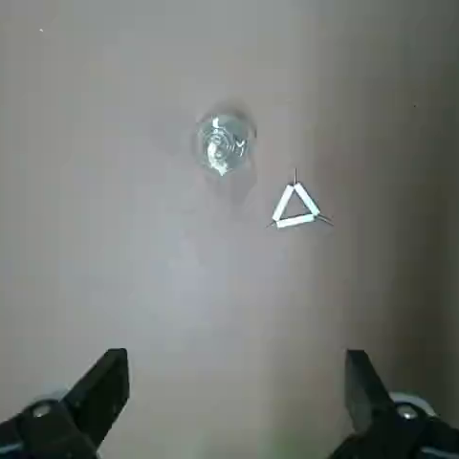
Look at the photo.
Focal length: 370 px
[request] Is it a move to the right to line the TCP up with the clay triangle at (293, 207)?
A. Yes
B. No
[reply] A. Yes
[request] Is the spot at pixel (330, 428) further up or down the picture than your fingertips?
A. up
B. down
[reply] B. down
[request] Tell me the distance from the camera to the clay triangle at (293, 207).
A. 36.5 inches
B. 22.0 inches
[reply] B. 22.0 inches
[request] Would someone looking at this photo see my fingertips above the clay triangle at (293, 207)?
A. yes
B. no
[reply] B. no
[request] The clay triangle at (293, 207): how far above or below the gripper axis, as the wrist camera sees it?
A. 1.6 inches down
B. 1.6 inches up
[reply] B. 1.6 inches up
